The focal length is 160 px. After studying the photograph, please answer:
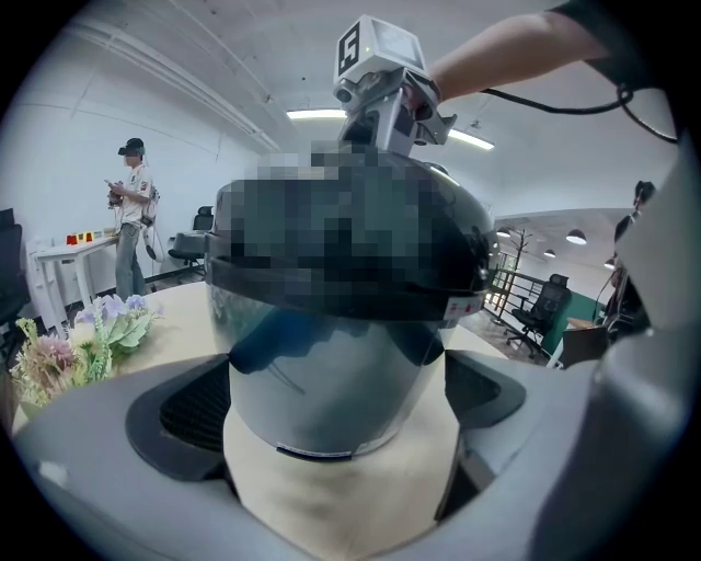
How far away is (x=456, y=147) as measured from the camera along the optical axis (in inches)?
110.13

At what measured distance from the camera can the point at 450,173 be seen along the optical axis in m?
3.05

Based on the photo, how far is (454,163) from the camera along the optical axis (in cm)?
295.7

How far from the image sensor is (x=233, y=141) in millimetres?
2405

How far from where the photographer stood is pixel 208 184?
225.3cm

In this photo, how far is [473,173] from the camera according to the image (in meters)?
2.92

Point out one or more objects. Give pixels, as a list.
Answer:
- pressure cooker (328, 374)

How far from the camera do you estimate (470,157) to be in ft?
9.18

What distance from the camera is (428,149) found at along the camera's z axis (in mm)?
2964
